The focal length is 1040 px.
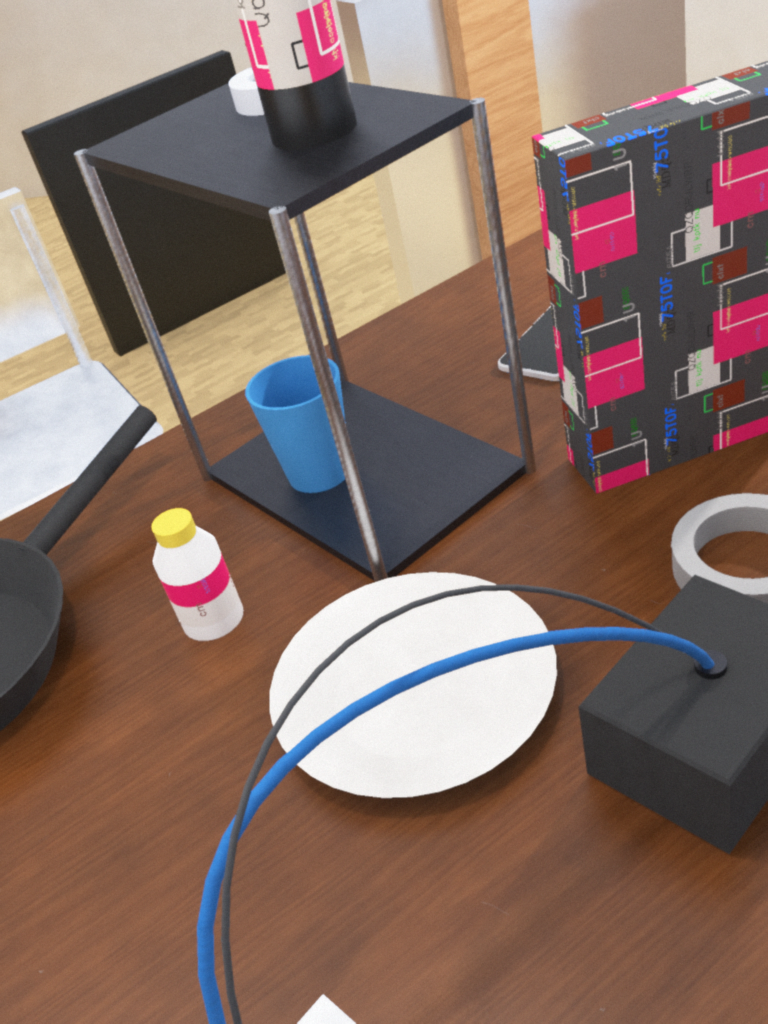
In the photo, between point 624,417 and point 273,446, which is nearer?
point 624,417

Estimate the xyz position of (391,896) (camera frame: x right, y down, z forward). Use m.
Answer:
(0.004, 0.226, 0.613)

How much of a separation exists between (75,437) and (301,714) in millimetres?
1436

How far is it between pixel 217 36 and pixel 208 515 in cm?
349.3

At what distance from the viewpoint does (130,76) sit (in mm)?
4082

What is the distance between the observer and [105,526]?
95.4 cm

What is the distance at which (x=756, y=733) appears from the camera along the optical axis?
567 millimetres

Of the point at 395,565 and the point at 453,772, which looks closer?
the point at 453,772

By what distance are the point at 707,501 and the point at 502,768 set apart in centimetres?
26.6

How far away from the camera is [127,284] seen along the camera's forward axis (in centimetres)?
84.8

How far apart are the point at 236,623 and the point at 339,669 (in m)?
0.109

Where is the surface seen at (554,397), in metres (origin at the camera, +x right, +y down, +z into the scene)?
(0.158, -0.106, 0.966)

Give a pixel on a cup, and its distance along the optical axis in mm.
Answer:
[298,424], 855 mm

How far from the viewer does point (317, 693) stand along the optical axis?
734mm

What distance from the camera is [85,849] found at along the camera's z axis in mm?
683

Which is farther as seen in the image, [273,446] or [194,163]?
[273,446]

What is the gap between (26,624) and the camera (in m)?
0.864

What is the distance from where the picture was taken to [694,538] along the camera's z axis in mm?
760

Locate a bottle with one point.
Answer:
[195, 577]
